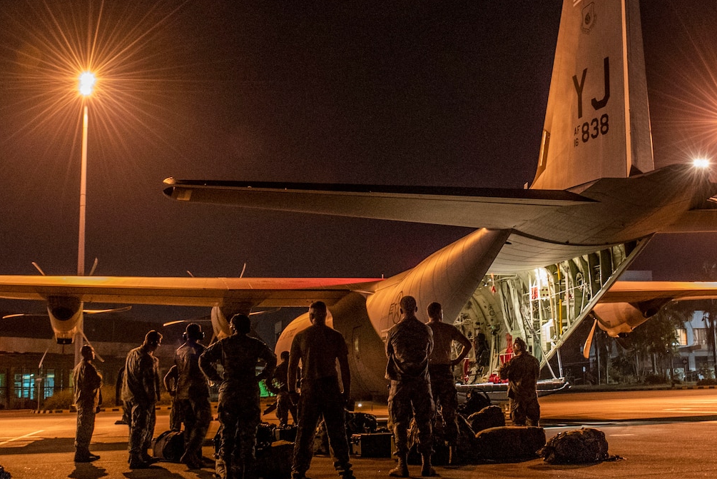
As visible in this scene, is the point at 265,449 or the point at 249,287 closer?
the point at 265,449

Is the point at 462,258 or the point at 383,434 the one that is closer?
the point at 383,434

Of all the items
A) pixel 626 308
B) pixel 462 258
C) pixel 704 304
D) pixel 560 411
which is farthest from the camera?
pixel 704 304

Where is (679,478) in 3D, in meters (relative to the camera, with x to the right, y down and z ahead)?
(2.75, 2.06, 6.73)

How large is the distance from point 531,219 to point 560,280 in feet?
13.2

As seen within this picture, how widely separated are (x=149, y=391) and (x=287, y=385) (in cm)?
215

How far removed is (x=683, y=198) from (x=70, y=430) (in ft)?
46.6

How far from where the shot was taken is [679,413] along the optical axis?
17.2 metres

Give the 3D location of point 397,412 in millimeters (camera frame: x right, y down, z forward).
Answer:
(405, 1720, 8141)

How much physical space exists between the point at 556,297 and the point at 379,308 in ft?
11.8

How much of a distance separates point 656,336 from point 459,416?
39.4 meters

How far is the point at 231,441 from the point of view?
317 inches

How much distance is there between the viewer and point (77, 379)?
34.9 ft

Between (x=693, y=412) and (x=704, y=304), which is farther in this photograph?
(x=704, y=304)

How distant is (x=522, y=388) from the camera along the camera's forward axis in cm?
1181

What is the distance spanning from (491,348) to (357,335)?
9.12 feet

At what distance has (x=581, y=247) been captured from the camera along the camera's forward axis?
12.0m

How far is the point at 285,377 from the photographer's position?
852 cm

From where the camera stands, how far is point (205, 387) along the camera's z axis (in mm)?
9835

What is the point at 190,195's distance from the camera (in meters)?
8.22

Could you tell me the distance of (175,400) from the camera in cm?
1027

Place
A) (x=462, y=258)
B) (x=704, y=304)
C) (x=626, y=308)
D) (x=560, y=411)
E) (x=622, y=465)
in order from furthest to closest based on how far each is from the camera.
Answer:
(x=704, y=304)
(x=560, y=411)
(x=626, y=308)
(x=462, y=258)
(x=622, y=465)

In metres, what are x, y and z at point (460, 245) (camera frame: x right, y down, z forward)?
(1.62, 0.09, 12.76)
